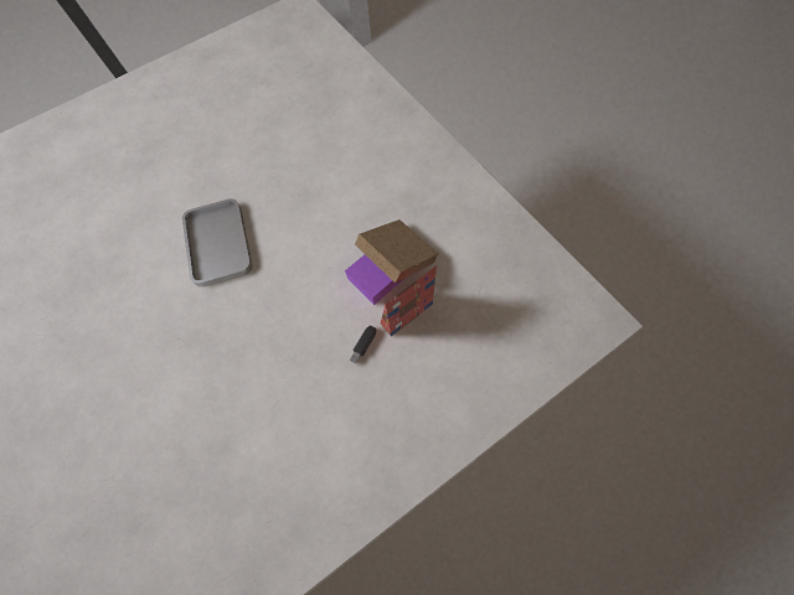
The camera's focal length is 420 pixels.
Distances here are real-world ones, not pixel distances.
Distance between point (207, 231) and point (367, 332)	0.27 m
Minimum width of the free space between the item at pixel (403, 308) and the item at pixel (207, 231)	0.19 m
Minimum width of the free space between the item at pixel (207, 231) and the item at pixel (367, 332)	0.18 m
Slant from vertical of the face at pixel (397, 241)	59 degrees
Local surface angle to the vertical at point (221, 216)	90 degrees
